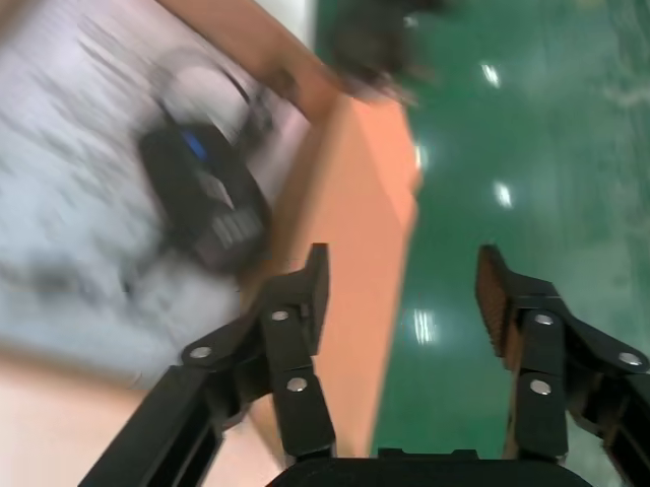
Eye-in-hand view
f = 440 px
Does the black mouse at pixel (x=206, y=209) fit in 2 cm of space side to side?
no
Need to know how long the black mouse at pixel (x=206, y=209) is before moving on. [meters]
0.097 m
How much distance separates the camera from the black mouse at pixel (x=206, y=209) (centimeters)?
25.9 cm
